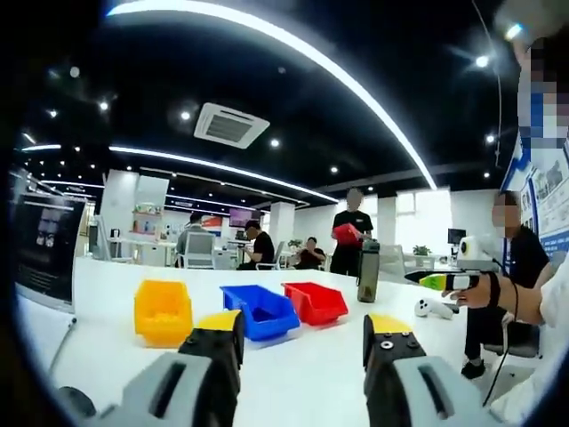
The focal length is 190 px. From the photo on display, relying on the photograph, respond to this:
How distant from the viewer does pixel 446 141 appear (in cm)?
221.4

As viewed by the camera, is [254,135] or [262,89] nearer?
[262,89]

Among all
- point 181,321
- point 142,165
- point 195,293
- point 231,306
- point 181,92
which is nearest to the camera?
point 181,321

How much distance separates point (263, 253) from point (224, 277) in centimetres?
175.9

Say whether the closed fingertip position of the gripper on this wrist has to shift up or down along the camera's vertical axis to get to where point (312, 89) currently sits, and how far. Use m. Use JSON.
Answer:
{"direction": "up", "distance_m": 1.767}

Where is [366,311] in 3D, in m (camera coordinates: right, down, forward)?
(0.220, 0.258, 0.524)

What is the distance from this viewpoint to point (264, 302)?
17.89 inches

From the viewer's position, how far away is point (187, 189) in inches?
210.46

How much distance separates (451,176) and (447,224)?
3.964 ft

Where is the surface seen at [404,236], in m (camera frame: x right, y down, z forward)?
(2.863, 0.165, 4.439)

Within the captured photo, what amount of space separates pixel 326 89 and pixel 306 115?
61.3 cm

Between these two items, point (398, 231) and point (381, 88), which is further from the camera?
point (398, 231)

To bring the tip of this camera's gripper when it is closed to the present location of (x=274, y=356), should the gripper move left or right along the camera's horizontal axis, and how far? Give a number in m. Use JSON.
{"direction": "left", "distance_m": 0.037}

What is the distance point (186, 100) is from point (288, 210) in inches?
198.87

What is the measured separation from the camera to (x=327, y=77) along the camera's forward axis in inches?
62.80

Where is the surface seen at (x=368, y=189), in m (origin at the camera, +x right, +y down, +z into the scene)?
(2.072, -1.184, 5.071)

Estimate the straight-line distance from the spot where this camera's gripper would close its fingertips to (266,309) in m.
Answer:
0.364

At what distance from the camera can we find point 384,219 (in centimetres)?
494.4

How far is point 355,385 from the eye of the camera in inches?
7.53

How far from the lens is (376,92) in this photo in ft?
5.492

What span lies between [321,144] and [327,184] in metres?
2.110

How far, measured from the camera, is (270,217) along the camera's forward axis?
651.1 cm

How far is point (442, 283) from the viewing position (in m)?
0.229

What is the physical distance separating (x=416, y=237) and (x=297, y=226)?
4156 millimetres

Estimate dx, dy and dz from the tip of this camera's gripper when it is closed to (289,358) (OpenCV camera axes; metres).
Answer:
(-0.010, 0.172, 0.147)

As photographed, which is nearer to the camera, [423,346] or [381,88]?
[423,346]

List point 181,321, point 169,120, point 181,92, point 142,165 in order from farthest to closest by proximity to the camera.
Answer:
point 142,165, point 169,120, point 181,92, point 181,321
